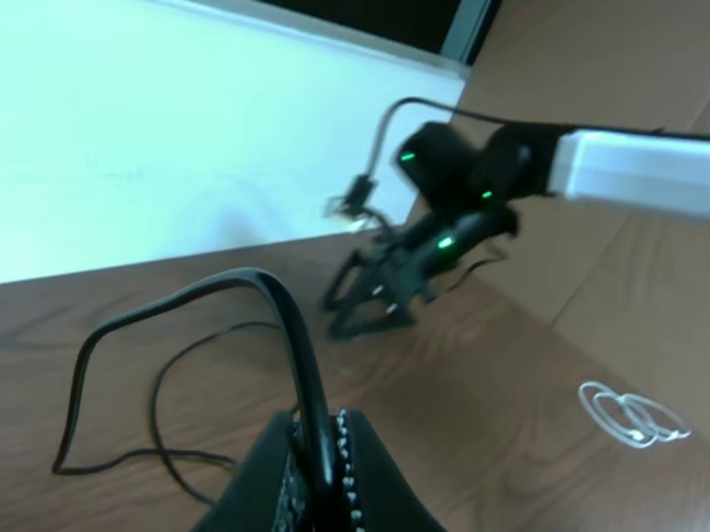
how far away is pixel 546,411 from pixel 255,58
Answer in cm.

67.6 centimetres

Note to self: check how much farther pixel 546,411 is from the camera than pixel 255,58. Answer in cm.

12.0 centimetres

Let me check the distance from pixel 577,314 to pixel 231,336. Answer in cm.

69.9 centimetres

Tell me the distance from the viewpoint to pixel 577,314. Answer in cm.

98.4 centimetres

